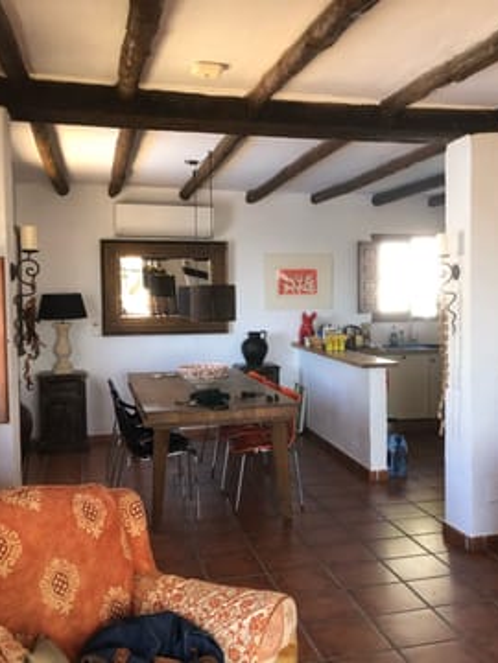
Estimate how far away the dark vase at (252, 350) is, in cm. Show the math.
Edges: (254, 330), (254, 370)
Physical span ~ 38.0 cm
Span in the image = 370 - 330 = 40 px
Focal length ~ 730 px
Depth = focal length * physical span / span in the image = 730 * 38.0 / 40 = 693.5 cm
